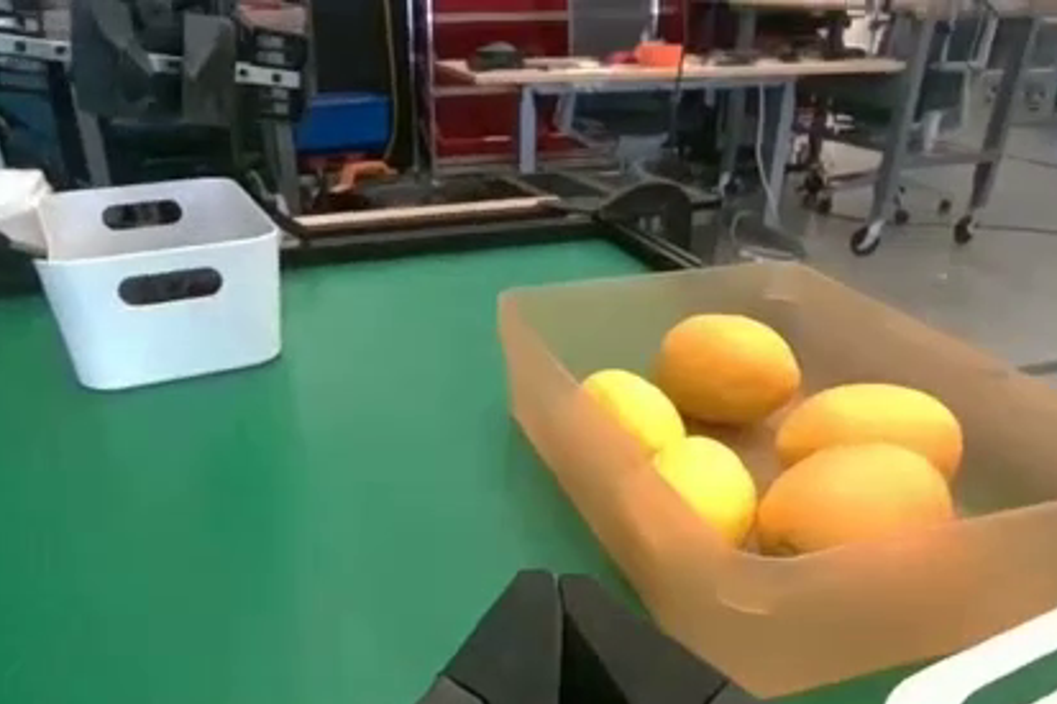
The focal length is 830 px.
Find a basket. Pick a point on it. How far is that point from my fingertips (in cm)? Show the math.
Where the fingertips would meet: at (557, 606), depth: about 10.9 cm
Basket: at (159, 267), depth: about 46.9 cm
Forward = object depth - fingertip depth = 46.9 - 10.9 = 36.0 cm
Right of the fingertips: about -19.0 cm
Down from the fingertips: about -13.0 cm
Distance = sqrt(forward^2 + right^2 + down^2) = sqrt(36.0^2 + (-19.0)^2 + (-13.0)^2) = 42.7 cm
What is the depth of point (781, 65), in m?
3.196
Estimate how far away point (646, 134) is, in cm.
358.9
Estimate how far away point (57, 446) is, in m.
0.436
